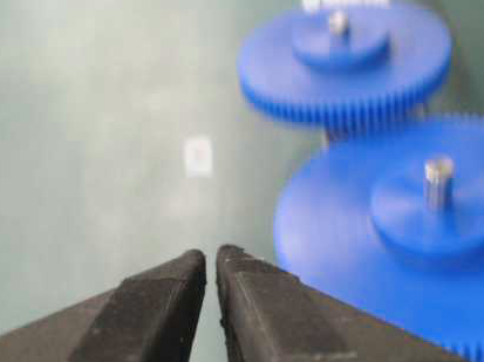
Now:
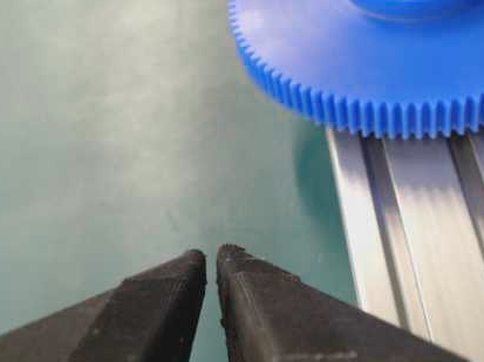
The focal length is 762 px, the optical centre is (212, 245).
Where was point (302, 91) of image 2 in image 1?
hidden
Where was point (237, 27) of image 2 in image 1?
[277, 247]
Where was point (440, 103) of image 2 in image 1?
[452, 345]
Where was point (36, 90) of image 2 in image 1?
[90, 266]
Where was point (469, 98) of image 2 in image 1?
[477, 343]
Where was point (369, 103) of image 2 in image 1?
hidden
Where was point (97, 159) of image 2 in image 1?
hidden
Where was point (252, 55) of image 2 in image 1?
hidden
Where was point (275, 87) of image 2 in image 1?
hidden
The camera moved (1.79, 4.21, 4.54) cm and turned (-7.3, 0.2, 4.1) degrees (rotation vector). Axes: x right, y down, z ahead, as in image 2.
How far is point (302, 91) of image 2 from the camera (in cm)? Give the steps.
In image 1: hidden, so can't triangulate
Depth ≈ 27.4 cm
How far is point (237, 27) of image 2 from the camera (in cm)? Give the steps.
In image 1: (277, 247)
Lens distortion: small
Without the rotation = (277, 247) rotated by (7.3, -0.2, -4.1) degrees = (271, 145)
Shift in y = 145 - 27 = 118 px
Pixels from centre = 145 - 245 = -100 px
Depth = (focal length * move down - pixels from centre * move ahead) / shift = (762 * 4.21 - (-100) * 4.54) / 118 = (3208.02 - (-454)) / 118 = 3662.02 / 118 = 31.0 cm
